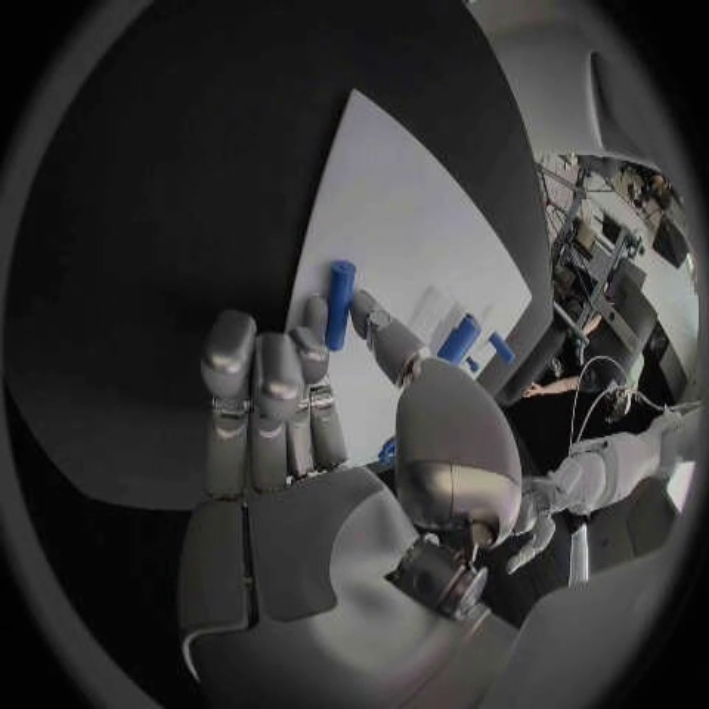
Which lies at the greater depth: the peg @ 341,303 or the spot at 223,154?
peg @ 341,303

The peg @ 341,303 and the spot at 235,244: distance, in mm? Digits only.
68

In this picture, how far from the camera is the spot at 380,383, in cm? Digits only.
21.0

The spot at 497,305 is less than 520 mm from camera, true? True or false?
true

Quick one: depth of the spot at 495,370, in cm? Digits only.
40.5

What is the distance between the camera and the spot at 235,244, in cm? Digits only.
9.0

